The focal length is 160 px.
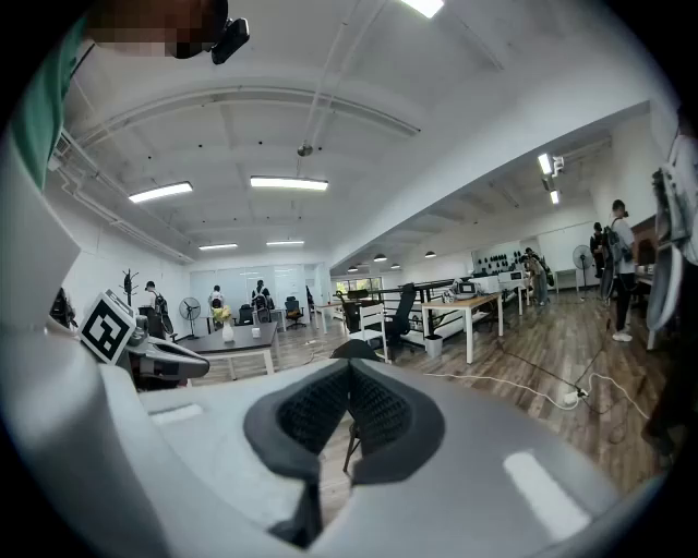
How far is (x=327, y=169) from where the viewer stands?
10.480 ft

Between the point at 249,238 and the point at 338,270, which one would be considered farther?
the point at 338,270

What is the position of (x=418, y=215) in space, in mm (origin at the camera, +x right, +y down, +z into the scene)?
(1144, -1057, 2498)

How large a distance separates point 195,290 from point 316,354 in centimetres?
516.8

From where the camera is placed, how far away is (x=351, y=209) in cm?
450.7

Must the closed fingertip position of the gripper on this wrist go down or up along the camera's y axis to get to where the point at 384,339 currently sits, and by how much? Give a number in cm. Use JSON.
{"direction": "down", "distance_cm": 79.2}

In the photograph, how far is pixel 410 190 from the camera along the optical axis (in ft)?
8.057

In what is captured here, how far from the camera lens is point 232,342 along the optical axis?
123.3 centimetres

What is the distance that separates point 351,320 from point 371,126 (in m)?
3.379

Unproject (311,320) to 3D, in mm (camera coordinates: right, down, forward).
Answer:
(-1427, 1592, 6062)

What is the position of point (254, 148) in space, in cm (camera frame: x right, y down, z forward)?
(-168.9, -234.2, 224.9)

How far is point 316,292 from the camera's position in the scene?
620.0 cm

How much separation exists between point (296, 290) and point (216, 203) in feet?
12.445

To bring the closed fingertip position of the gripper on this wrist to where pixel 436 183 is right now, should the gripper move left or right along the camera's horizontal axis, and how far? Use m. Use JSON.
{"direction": "right", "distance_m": 1.252}

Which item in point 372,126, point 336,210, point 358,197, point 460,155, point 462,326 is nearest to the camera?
point 460,155

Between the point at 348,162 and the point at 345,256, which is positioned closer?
the point at 348,162

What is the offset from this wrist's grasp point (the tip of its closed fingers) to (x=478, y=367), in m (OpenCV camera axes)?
(1.510, 0.980, 1.377)

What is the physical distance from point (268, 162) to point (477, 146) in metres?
3.475

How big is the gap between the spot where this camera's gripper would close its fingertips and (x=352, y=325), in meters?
2.797

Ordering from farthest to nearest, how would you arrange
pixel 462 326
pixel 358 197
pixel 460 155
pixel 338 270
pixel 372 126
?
pixel 338 270, pixel 358 197, pixel 462 326, pixel 372 126, pixel 460 155

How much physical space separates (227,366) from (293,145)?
4.151m

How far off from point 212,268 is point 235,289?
3.776 ft

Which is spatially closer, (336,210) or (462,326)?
(462,326)

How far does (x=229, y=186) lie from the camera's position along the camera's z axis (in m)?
3.044

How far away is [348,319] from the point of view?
2855 millimetres

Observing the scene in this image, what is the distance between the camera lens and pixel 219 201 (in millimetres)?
3440

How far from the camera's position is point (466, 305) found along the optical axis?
171.0cm
